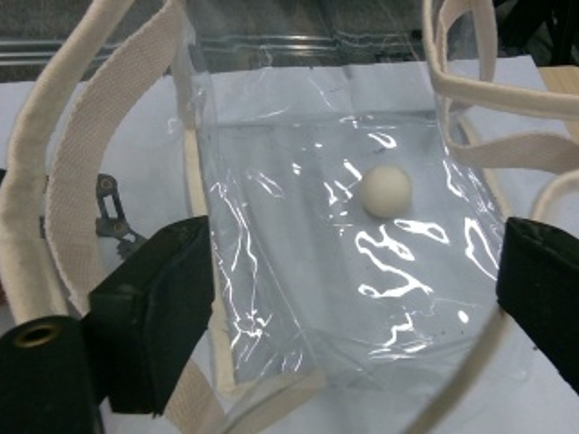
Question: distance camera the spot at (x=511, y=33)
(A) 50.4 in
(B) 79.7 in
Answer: (A)

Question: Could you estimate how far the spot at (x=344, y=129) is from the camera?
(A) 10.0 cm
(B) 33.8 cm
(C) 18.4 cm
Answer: (B)

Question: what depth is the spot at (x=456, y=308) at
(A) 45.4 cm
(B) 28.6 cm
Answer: (B)

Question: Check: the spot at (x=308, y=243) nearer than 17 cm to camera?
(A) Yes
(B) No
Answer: (B)

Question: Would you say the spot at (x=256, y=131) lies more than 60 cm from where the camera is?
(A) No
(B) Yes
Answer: (A)

